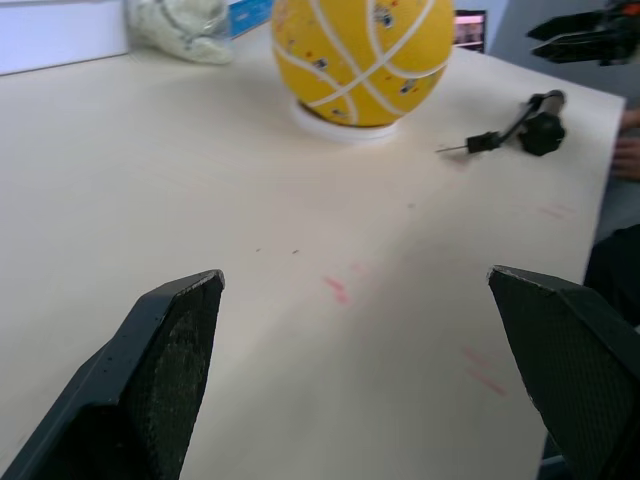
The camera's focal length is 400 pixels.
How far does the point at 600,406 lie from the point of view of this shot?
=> Approximately 6 cm
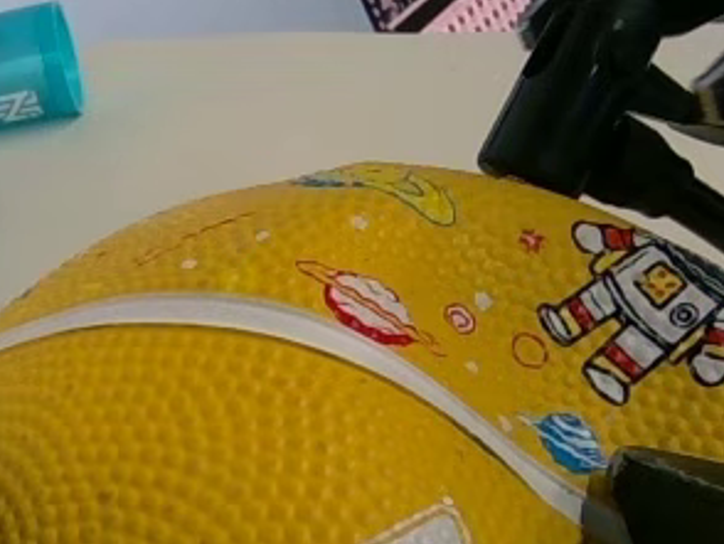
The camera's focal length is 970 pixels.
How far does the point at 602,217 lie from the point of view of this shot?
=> Approximately 13 cm
